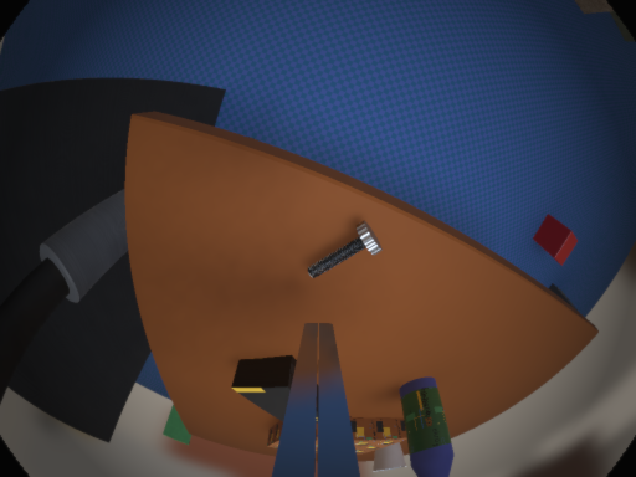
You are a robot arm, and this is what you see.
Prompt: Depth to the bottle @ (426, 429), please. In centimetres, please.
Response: 17.3 centimetres

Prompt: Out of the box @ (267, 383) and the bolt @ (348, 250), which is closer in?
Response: the bolt

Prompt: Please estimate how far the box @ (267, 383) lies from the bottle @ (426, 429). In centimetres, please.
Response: 18.1 centimetres

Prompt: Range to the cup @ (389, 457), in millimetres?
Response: 370 millimetres

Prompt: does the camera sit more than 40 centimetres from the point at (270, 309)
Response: no

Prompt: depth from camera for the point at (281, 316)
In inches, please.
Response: 6.8 inches

